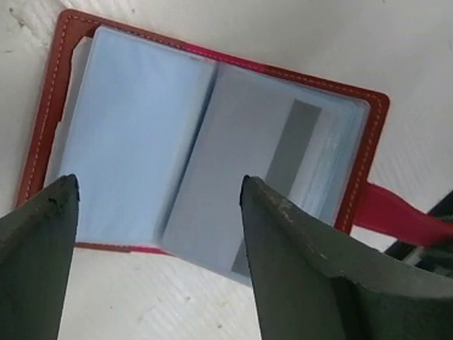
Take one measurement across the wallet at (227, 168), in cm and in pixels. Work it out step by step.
Real size ≈ 14.6 cm
Endpoints: (37, 117), (356, 203)
Size in the image = √((356 − 37)² + (203 − 117)²) = 330 px
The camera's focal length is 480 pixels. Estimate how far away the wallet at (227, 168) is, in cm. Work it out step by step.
Distance = focal length × real size / size in the image = 480 × 14.6 / 330 = 21.2 cm
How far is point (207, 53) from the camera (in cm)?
22.8
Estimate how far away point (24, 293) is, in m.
0.094
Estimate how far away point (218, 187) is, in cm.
23.1
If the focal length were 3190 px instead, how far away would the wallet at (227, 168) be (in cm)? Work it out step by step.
Distance = focal length × real size / size in the image = 3190 × 14.6 / 330 = 141.1 cm
